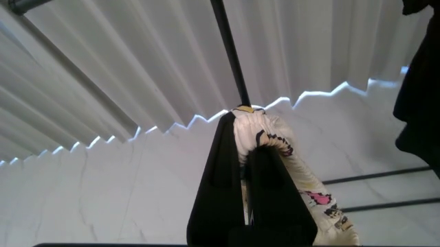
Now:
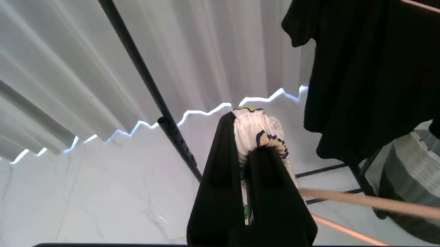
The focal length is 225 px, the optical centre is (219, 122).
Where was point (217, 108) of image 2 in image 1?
[274, 103]
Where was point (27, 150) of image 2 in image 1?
[99, 137]
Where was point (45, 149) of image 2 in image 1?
[113, 137]
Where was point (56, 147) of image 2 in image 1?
[123, 135]
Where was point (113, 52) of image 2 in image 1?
[179, 47]
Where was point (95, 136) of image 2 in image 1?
[156, 127]
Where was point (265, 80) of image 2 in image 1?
[329, 73]
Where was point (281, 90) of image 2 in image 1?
[345, 83]
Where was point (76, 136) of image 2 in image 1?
[139, 127]
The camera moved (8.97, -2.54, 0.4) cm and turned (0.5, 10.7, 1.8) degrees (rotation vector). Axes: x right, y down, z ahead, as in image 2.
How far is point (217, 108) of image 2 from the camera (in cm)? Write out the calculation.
In image 1: (274, 103)
Lens distortion: small
With the camera's turn undone = (274, 103) rotated by (-0.5, -10.7, -1.8) degrees = (230, 104)
Shift in x = 230 − 217 = 13 px
Pixels from centre = 230 − 219 = 11 px
Depth = (focal length × move right − pixels from centre × move ahead) / shift = (225 × 8.97 − 11 × 0.4) / 13 = (2018.25 − 4.4) / 13 = 2013.85 / 13 = 154.9 cm
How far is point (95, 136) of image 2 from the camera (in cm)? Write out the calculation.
In image 1: (156, 127)
Lens distortion: small
With the camera's turn undone = (156, 127) rotated by (-0.5, -10.7, -1.8) degrees = (108, 132)
Shift in x = 108 − 95 = 13 px
Pixels from centre = 108 − 219 = -111 px
Depth = (focal length × move right − pixels from centre × move ahead) / shift = (225 × 8.97 − (-111) × 0.4) / 13 = (2018.25 − (-44.4)) / 13 = 2062.65 / 13 = 158.7 cm
